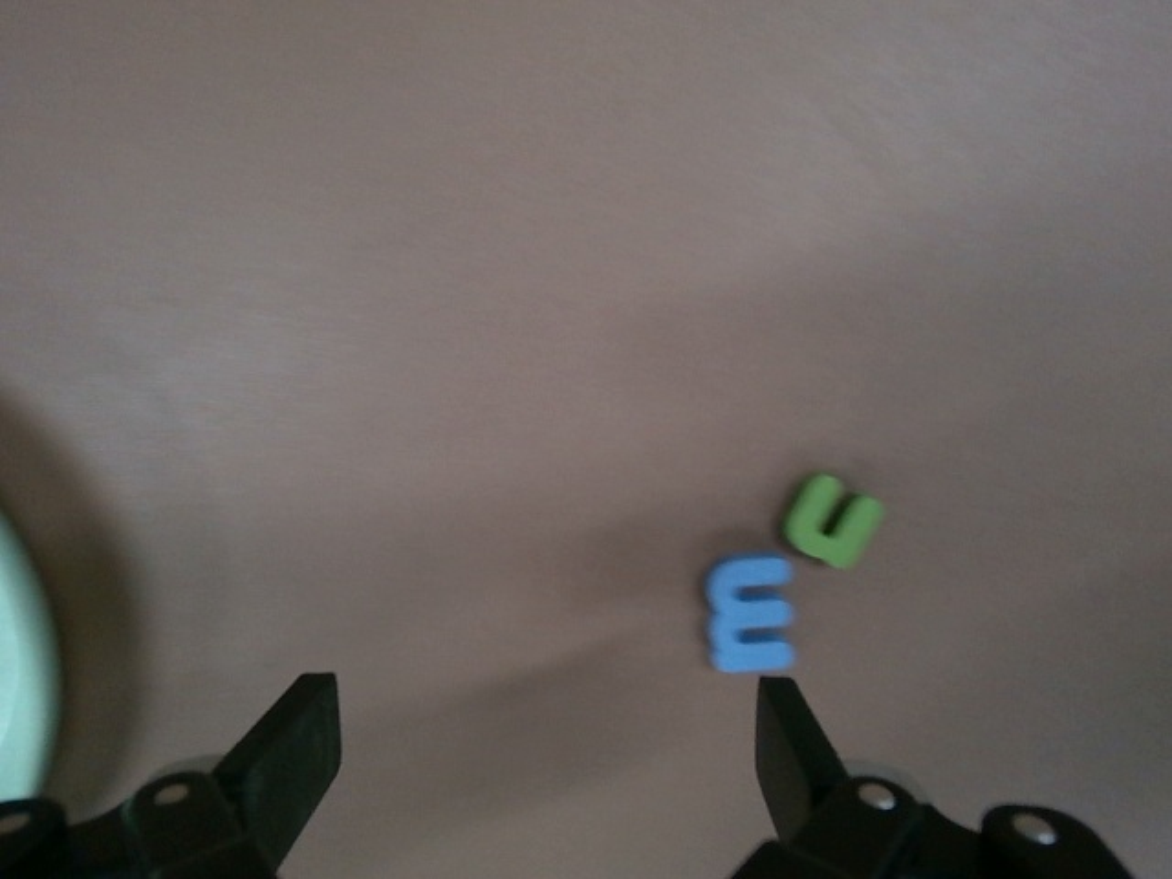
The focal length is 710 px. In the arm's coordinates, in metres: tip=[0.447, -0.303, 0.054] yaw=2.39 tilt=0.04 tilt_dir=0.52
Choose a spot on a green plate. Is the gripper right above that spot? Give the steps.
Green plate: at (30, 676)
Where the gripper would land: (561, 618)
Error right in the picture ~ -0.150 m
Error up in the picture ~ -0.005 m
Picture right, in the arm's axes = (cos(yaw), sin(yaw)) = (cos(2.39), sin(2.39)) = (-0.731, 0.683)
Picture up, in the arm's axes = (-sin(yaw), cos(yaw)) = (-0.683, -0.731)
Move = error right * picture right + error up * picture up = -0.150 * (-0.731, 0.683) + (-0.005) * (-0.683, -0.731) = (0.113, -0.099) m
Target = tip + move = (0.447, -0.303) + (0.113, -0.099) = (0.560, -0.402) m
Length of the move = sqrt(0.113**2 + (-0.099)**2) = 0.150 m
Lined up (within 0.02 m)? 0.150 >= 0.02, so no
